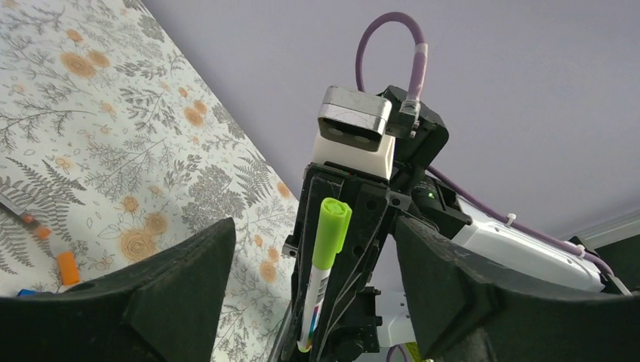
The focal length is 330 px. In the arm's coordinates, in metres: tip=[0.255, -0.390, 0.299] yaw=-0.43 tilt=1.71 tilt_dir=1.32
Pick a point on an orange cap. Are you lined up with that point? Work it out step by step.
Orange cap: pixel (69, 274)
Going straight down, the gripper lands: below the picture
Offset right in the picture ~ -0.033 m
Offset up in the picture ~ 0.081 m
Picture right, in the arm's axes = (cos(yaw), sin(yaw)) = (cos(-0.43), sin(-0.43)) = (0.909, -0.417)
Picture up, in the arm's axes = (-sin(yaw), cos(yaw)) = (0.417, 0.909)
Move = offset right * picture right + offset up * picture up = -0.033 * (0.909, -0.417) + 0.081 * (0.417, 0.909) = (0.004, 0.087) m
Target = tip + move = (0.255, -0.390) + (0.004, 0.087) = (0.259, -0.303) m
Length of the move = sqrt(0.004**2 + 0.087**2) = 0.087 m
Lined up (within 0.02 m)? 0.087 >= 0.02, so no
